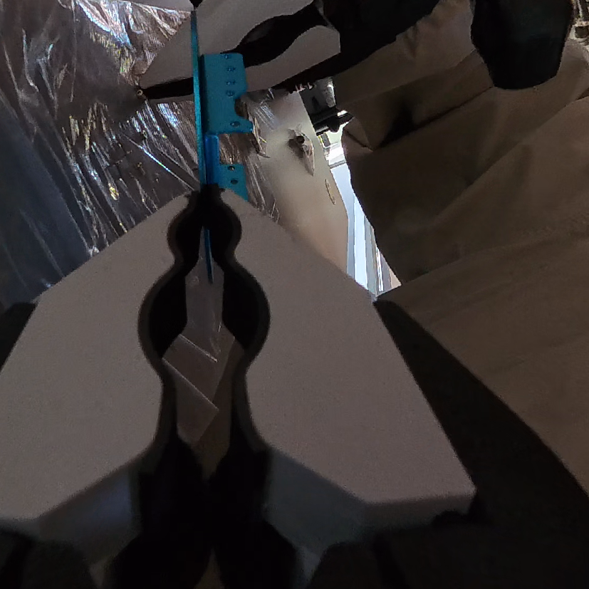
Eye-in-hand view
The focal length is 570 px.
The camera is separated from the spot at [535, 253] by three hundred sixty-four millimetres.
The depth of the spot at [479, 156] is three hundred ninety millimetres.
The camera is separated from the spot at [547, 549] by sixty-eight millimetres.
Of the spot at [209, 88] and the spot at [152, 324], the more remote from the camera is the spot at [209, 88].
